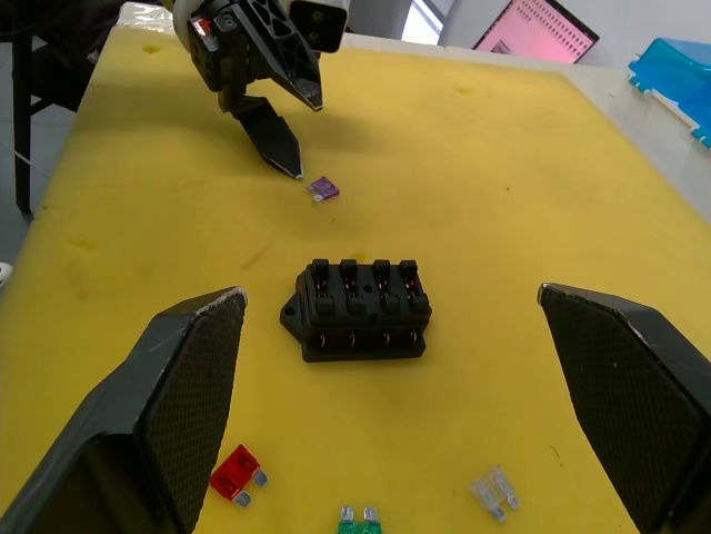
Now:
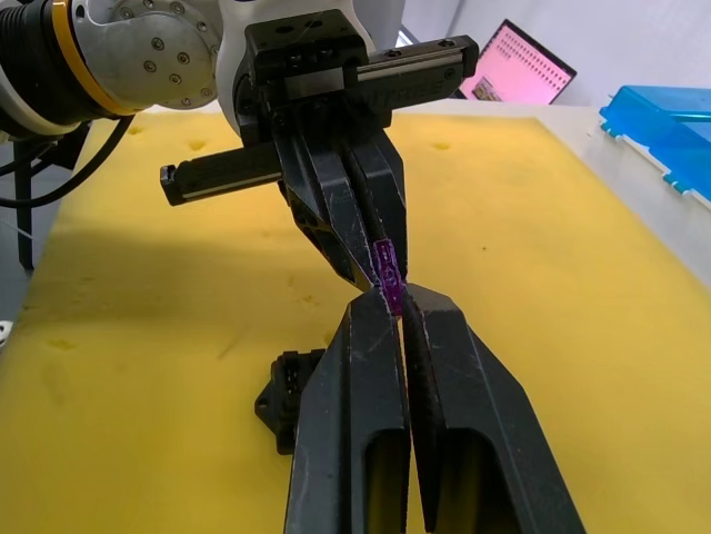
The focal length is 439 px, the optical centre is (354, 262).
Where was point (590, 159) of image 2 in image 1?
[614, 115]
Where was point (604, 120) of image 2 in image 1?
[634, 74]
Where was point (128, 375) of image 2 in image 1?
[151, 277]
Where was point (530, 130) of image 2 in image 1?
[554, 84]
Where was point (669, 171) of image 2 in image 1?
[698, 127]
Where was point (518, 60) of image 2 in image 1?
[538, 23]
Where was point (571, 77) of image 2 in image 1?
[593, 42]
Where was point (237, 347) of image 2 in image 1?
[261, 259]
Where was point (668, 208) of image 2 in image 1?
[693, 165]
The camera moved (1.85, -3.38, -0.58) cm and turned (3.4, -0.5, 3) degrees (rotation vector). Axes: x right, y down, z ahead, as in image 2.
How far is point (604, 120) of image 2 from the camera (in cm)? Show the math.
In image 1: (634, 74)
Lens distortion: small
With the camera's turn undone = (634, 74) rotated by (-3.4, 0.5, -3) degrees = (623, 89)
Disparity in y = 89 − 120 = -31 px
Pixels from centre = 89 − 262 = -173 px
Depth = (focal length × move down − pixels from centre × move ahead) / disparity = (439 × (-3.38) − (-173) × (-0.58)) / (-31) = (-1483.82 − 100.34) / (-31) = -1584.16 / (-31) = 51.1 cm
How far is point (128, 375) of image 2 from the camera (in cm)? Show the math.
In image 1: (151, 277)
Lens distortion: small
With the camera's turn undone = (151, 277) rotated by (-3.4, 0.5, -3) degrees = (156, 314)
Disparity in y = 314 − 375 = -61 px
Pixels from centre = 314 − 262 = 52 px
Depth = (focal length × move down − pixels from centre × move ahead) / disparity = (439 × (-3.38) − 52 × (-0.58)) / (-61) = (-1483.82 − (-30.16)) / (-61) = -1453.66 / (-61) = 23.8 cm
